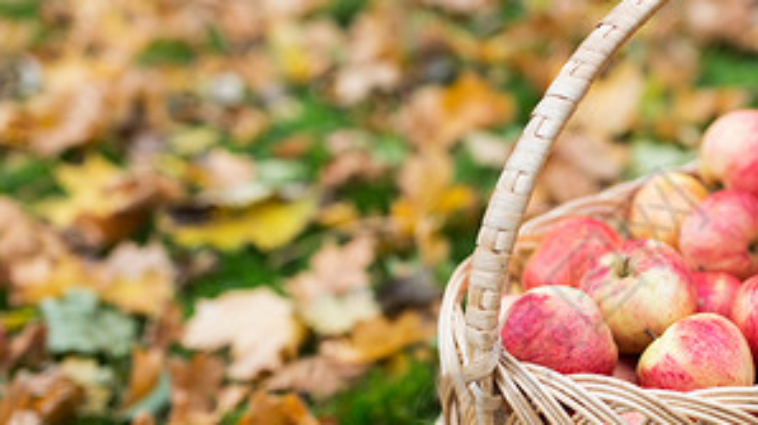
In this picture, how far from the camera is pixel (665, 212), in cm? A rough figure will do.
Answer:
78
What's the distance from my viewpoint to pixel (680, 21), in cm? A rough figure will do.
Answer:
137
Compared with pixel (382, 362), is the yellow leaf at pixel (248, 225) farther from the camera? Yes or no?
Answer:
yes
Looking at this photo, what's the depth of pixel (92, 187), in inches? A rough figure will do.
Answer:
44
